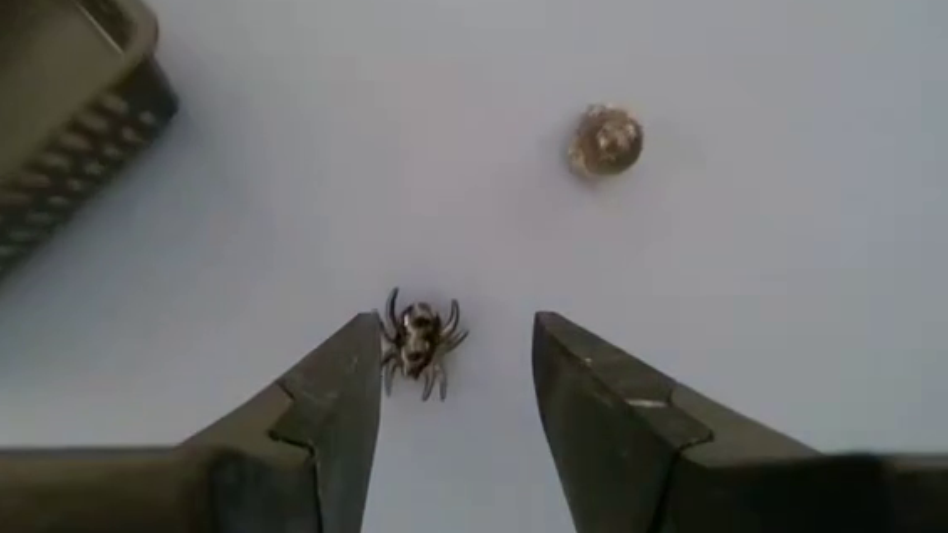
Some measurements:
Leave the rightmost of the two items and take the other. Which one gets taken, the round pale trinket at [606, 141] or the small dark-and-white spider trinket at [418, 341]?
=> the small dark-and-white spider trinket
If you spun the picture half a turn, which of the small dark-and-white spider trinket at [418, 341] or the round pale trinket at [606, 141] would sit higher in the frame?
=> the small dark-and-white spider trinket
After the wrist spins the camera half a turn around its viewing axis, where would the round pale trinket at [606, 141] be relative to the small dark-and-white spider trinket at [418, 341]: right or left?
=> left
